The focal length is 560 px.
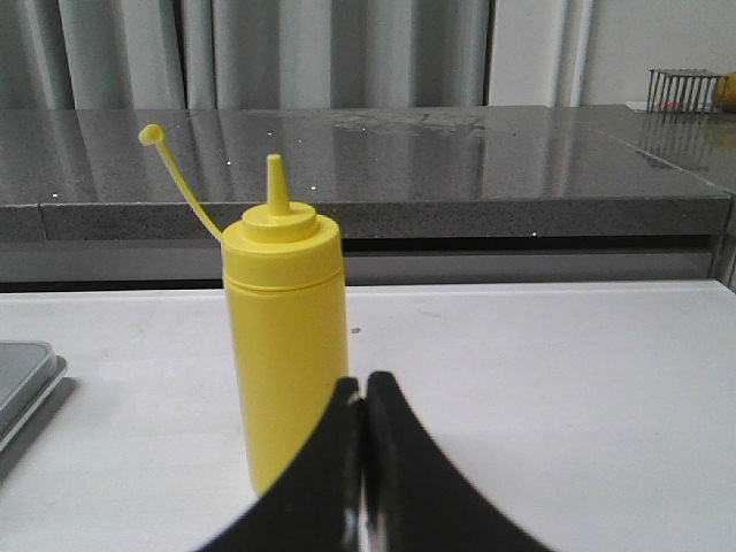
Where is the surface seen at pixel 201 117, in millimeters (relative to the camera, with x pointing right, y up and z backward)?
(-310, 265, -1025)

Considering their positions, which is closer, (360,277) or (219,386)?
(219,386)

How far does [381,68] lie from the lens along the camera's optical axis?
3.889ft

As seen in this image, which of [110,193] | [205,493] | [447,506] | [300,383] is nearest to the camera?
[447,506]

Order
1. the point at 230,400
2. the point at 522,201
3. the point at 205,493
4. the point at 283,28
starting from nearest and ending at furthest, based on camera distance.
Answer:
the point at 205,493, the point at 230,400, the point at 522,201, the point at 283,28

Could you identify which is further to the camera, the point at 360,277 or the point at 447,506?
the point at 360,277

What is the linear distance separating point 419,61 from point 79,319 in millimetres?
853

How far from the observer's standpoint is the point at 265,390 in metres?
0.29

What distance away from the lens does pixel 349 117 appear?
98.9cm

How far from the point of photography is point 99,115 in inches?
41.43

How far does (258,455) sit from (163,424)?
0.11 meters

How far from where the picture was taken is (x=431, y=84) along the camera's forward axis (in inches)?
46.42

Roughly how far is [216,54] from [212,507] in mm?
982

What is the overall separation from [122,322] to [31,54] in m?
0.86

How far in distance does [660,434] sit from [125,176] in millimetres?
580

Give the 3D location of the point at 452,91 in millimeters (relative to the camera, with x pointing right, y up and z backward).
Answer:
(165, 356, -1165)

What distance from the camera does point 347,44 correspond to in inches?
45.38

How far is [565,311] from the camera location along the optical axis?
52.7 cm

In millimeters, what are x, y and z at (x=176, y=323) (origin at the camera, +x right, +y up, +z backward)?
(-181, -55, -522)

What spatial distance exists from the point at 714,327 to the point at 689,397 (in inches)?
4.80

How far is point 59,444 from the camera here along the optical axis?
375 mm

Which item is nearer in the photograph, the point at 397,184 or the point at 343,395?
the point at 343,395

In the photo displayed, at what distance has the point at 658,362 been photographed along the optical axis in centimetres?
44.4
